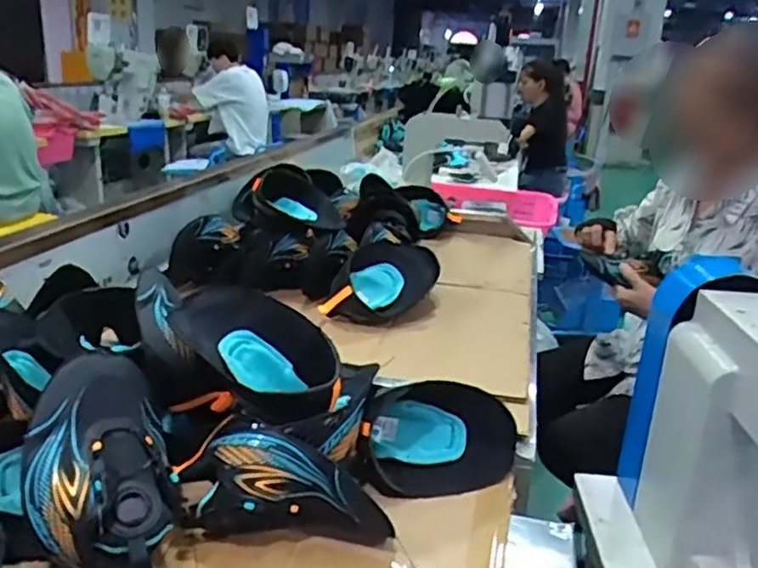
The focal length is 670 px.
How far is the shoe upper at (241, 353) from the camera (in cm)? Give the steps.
Opposite edges: (136, 284), (339, 395)
Real size ≈ 23.8 cm
Size in the image = √((339 − 136)² + (395 − 284)²) = 231 px
Distance = focal length × real size / size in the image = 670 × 23.8 / 231 = 69.0 cm
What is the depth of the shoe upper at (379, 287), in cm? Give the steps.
Opposite edges: (318, 309), (439, 263)
Real size ≈ 22.0 cm
Size in the image = √((439 − 318)² + (309 − 263)²) = 129 px
Distance = focal length × real size / size in the image = 670 × 22.0 / 129 = 114.3 cm
